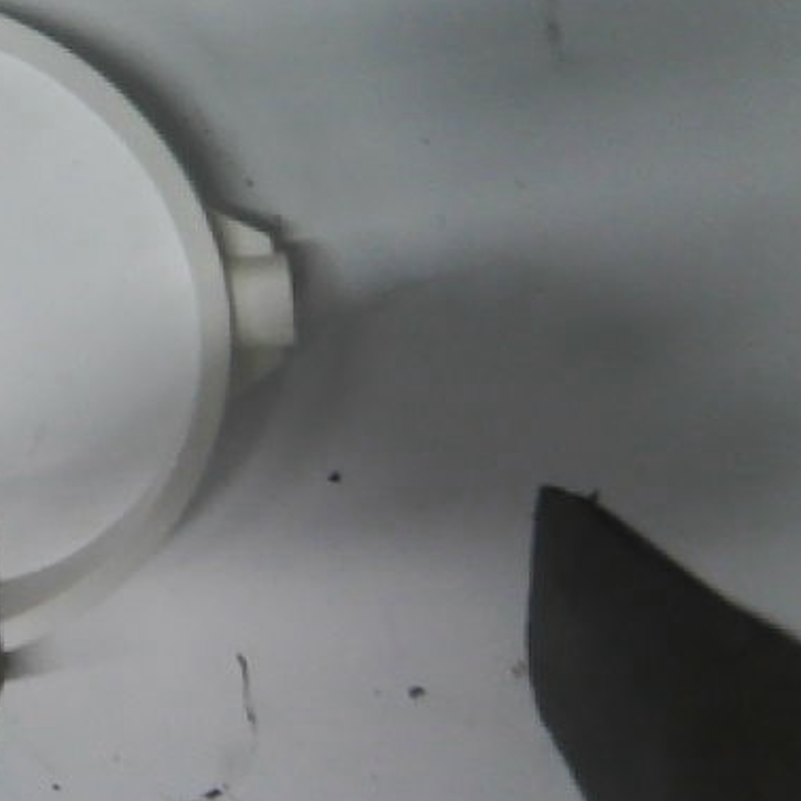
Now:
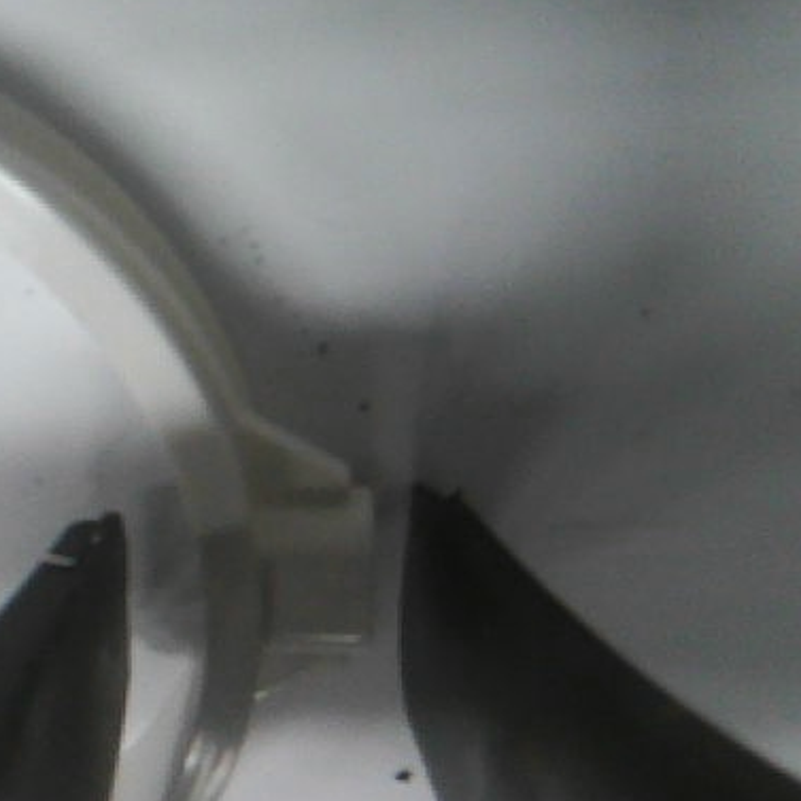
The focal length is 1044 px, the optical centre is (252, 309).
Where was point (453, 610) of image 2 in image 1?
on the gripper
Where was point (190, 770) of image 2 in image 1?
[196, 461]
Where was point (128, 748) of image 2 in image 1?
[155, 472]
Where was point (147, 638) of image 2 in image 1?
[161, 392]
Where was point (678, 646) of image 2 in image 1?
[491, 359]
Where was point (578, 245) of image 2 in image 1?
[389, 106]
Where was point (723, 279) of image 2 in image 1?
[472, 118]
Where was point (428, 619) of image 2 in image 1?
on the gripper
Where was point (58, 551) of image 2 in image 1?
on the gripper
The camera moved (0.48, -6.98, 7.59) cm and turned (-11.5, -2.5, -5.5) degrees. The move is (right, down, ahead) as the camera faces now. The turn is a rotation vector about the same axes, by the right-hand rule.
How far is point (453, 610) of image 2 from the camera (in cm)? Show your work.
Same point in image 1: it moves with the camera, so can't triangulate
Depth by eye ≈ 9.6 cm
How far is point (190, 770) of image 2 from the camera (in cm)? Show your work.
Same point in image 1: (196, 461)
Lens distortion: small
Without the rotation = (196, 461) rotated by (11.5, 2.5, 5.5) degrees = (238, 247)
Parallax in y = 247 − 770 = -523 px
Pixels from centre = 247 − 309 = -62 px
Depth = (focal length × move down − pixels from centre × move ahead) ÷ parallax = (1044 × (-6.98) − (-62) × 7.59) ÷ (-523) = (-7287.12 − (-470.58)) ÷ (-523) = -6816.54 ÷ (-523) = 13.0 cm
